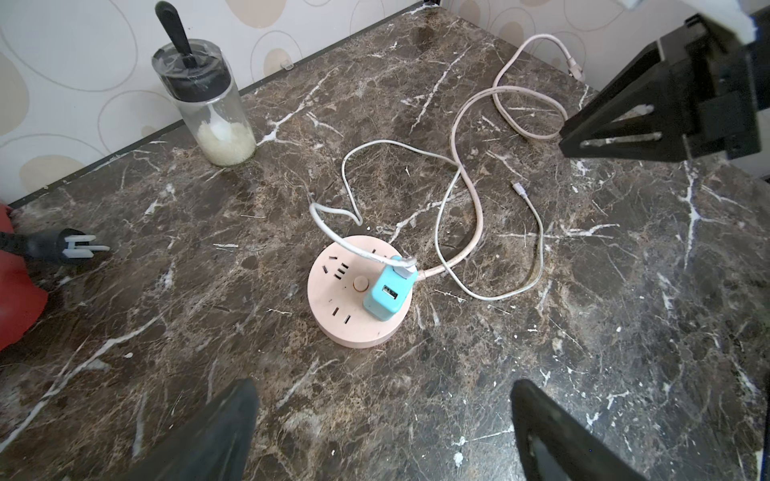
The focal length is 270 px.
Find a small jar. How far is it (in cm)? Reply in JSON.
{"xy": [201, 87], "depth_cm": 26.2}
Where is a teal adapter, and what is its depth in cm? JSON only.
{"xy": [386, 296], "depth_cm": 20.4}
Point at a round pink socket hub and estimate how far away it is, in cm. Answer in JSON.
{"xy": [343, 274], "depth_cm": 26.2}
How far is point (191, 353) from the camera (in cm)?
24.5
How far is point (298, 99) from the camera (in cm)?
41.4
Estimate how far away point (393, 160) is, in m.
0.374
